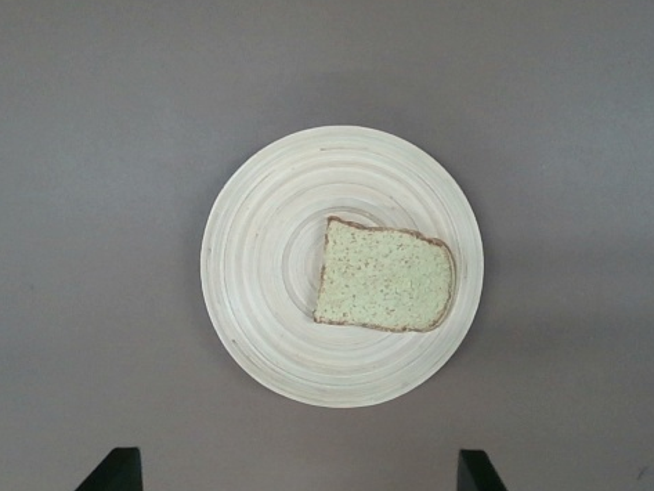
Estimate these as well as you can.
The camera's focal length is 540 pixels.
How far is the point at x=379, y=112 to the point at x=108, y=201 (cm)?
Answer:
31.9
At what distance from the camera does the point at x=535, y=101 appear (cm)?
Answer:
58.6
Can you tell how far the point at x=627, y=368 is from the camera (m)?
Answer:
0.603
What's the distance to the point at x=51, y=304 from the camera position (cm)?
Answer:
62.1
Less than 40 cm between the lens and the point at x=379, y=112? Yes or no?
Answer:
No.
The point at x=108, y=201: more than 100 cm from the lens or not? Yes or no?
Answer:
No.
